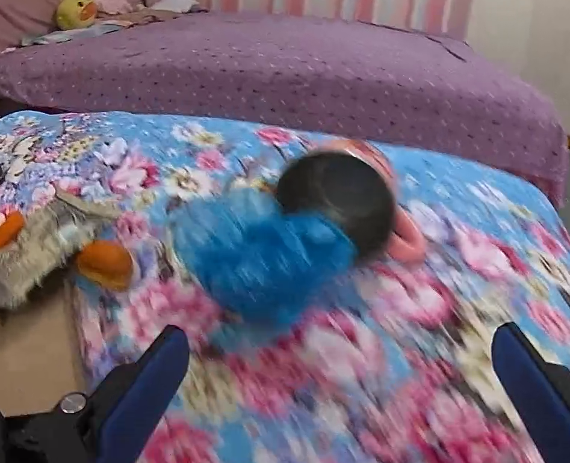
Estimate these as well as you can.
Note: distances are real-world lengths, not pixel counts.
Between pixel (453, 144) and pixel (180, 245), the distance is 0.83 m.
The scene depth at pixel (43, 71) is 0.99 m.
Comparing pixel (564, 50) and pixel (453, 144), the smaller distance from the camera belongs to pixel (453, 144).
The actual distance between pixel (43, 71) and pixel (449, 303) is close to 1.36 m.
